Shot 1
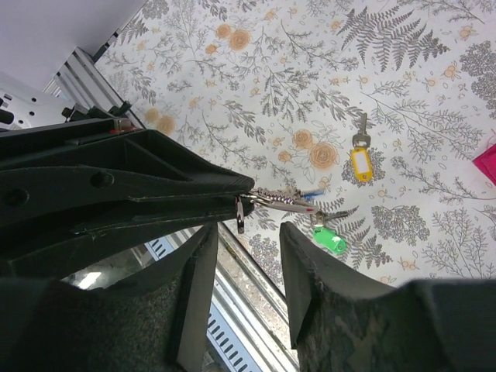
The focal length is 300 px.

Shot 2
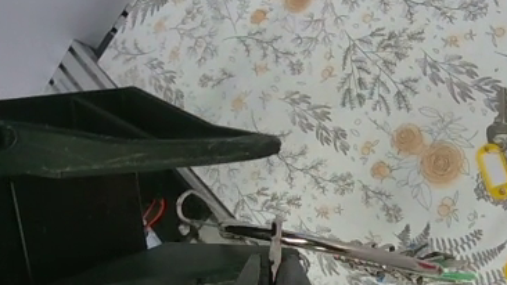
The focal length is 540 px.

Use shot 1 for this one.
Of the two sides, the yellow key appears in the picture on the right.
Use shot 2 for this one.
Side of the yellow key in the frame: right.
